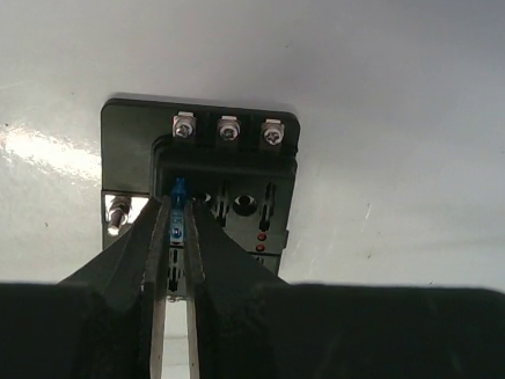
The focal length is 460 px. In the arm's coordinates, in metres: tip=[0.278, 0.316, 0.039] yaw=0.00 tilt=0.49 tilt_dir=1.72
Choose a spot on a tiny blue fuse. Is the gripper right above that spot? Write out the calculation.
Tiny blue fuse: at (180, 189)
Going straight down, the gripper lands at: (169, 201)
Gap right in the picture ≈ 0.003 m
Gap up in the picture ≈ 0.004 m
Picture right, in the arm's axes = (cos(yaw), sin(yaw)) = (cos(0.00), sin(0.00)) = (1.000, 0.000)
Picture up, in the arm's axes = (-sin(yaw), cos(yaw)) = (0.000, 1.000)
Move = gap right × picture right + gap up × picture up = 0.003 × (1.000, 0.000) + 0.004 × (0.000, 1.000) = (0.003, 0.004) m
New position = tip + move = (0.278, 0.316) + (0.003, 0.004) = (0.281, 0.320) m
Distance to move = √(0.003² + 0.004²) = 0.005 m
Lined up (within 0.02 m)? 0.005 < 0.02, so yes
